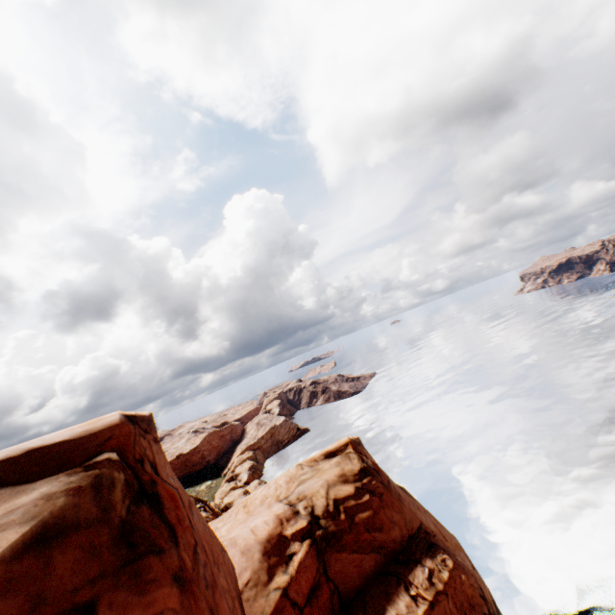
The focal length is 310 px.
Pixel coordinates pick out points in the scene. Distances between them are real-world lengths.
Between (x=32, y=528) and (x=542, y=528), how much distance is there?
44730 mm

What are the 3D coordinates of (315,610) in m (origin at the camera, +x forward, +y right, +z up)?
(13.33, 0.35, -13.14)

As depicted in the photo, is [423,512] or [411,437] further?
[411,437]

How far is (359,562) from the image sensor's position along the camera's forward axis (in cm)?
1584

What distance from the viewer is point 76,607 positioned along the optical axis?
3.86m

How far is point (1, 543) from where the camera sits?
4.08m

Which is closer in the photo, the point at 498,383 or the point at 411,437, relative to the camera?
the point at 411,437

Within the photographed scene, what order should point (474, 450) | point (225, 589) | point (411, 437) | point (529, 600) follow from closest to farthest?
point (225, 589) < point (529, 600) < point (474, 450) < point (411, 437)

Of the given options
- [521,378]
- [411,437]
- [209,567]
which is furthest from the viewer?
[521,378]

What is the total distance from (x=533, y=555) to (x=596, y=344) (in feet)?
210

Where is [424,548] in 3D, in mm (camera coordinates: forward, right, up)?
(16625, 6312, -13014)

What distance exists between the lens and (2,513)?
4531 millimetres

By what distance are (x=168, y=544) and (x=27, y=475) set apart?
2705 millimetres

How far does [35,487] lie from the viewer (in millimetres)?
5059

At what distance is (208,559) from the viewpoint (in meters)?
6.54

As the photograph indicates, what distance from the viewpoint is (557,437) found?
45.4 m

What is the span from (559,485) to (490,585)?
628 inches

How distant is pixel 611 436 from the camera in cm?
4116

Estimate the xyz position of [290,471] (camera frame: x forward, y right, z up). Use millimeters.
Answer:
(21766, -1190, -11597)

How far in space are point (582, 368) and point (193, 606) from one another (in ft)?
272

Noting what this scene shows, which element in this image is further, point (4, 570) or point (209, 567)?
point (209, 567)

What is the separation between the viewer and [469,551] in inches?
1308

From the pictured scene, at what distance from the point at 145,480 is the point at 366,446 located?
231 feet
